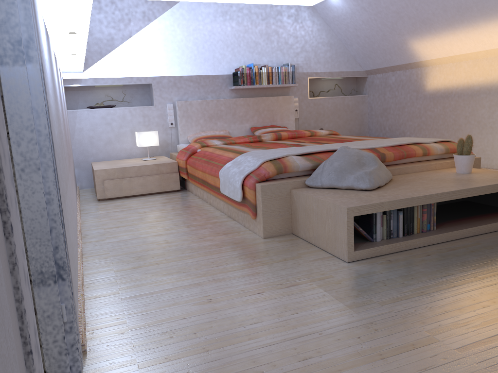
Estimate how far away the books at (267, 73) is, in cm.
577.6
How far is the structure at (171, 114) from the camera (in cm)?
548.8
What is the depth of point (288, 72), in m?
5.81
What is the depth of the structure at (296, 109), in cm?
612.0
